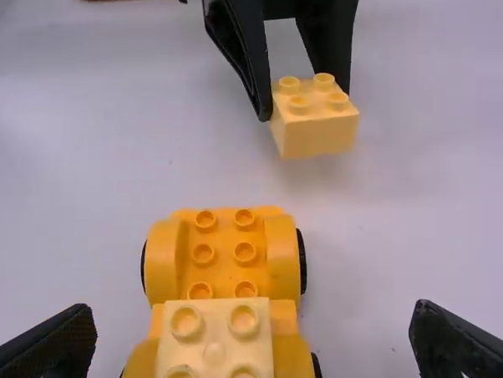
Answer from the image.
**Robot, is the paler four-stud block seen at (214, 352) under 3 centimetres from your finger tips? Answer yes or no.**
Yes.

